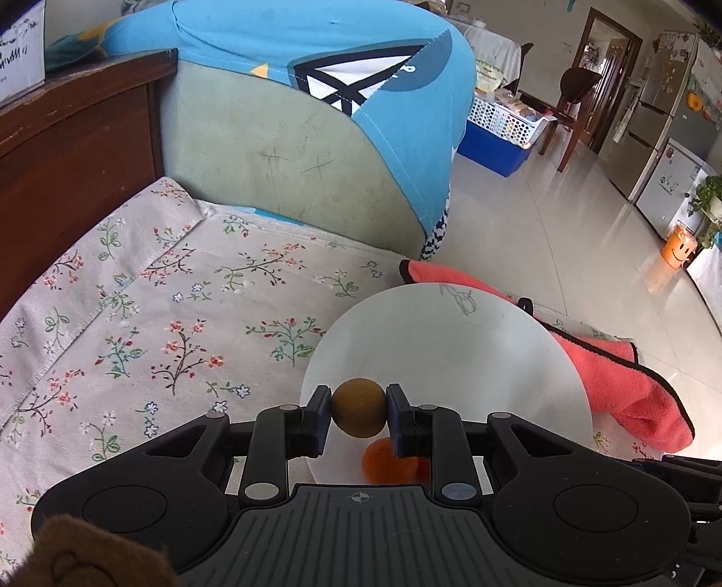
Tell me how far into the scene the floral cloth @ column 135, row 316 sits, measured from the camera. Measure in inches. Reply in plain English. Measured from the camera, the floral cloth @ column 135, row 316 is 8.8 in away.
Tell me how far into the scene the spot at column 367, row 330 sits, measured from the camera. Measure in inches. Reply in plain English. Measured from the camera, the spot at column 367, row 330 is 9.4 in away.
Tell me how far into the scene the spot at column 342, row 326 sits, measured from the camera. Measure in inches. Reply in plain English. Measured from the camera, the spot at column 342, row 326 is 9.2 in away.
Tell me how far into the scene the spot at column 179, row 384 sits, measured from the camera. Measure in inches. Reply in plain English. Measured from the camera, the spot at column 179, row 384 is 7.7 in away.
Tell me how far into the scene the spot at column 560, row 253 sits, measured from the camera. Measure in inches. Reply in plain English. Measured from the camera, the spot at column 560, row 253 is 44.0 in away.
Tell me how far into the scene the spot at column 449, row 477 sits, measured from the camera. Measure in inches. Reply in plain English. Measured from the camera, the spot at column 449, row 477 is 2.6 in away.
